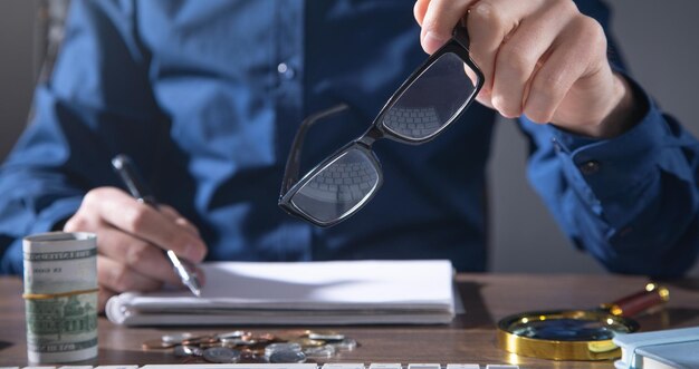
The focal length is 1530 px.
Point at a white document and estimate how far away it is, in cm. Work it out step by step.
Pixel: (297, 297)
Opposite edges: (106, 307), (451, 287)
Size in the image = sqrt((451 - 106)**2 + (307 - 287)**2) = 346 px
Physical size ~ 25.1 cm
Distance from the camera = focal length * physical size / size in the image = 1530 * 25.1 / 346 = 111.0 cm
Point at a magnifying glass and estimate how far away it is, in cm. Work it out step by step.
Pixel: (577, 328)
Opposite edges: (499, 346), (669, 297)
Size in the image = sqrt((669 - 499)**2 + (346 - 297)**2) = 177 px
Physical size ~ 11.7 cm
Distance from the camera = focal length * physical size / size in the image = 1530 * 11.7 / 177 = 101.1 cm
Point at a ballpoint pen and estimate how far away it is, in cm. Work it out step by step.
Pixel: (150, 200)
Opposite edges: (118, 155), (199, 295)
Size in the image = sqrt((199 - 118)**2 + (295 - 155)**2) = 162 px
Physical size ~ 13.1 cm
Distance from the camera = focal length * physical size / size in the image = 1530 * 13.1 / 162 = 123.7 cm
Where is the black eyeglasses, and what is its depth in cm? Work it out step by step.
Pixel: (393, 123)
Opposite edges: (288, 212), (471, 60)
Size in the image = sqrt((471 - 288)**2 + (212 - 60)**2) = 238 px
Physical size ~ 15.2 cm
Distance from the camera = focal length * physical size / size in the image = 1530 * 15.2 / 238 = 97.7 cm
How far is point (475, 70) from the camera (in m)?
0.966
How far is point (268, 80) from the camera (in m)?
1.427
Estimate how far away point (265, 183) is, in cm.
143.0
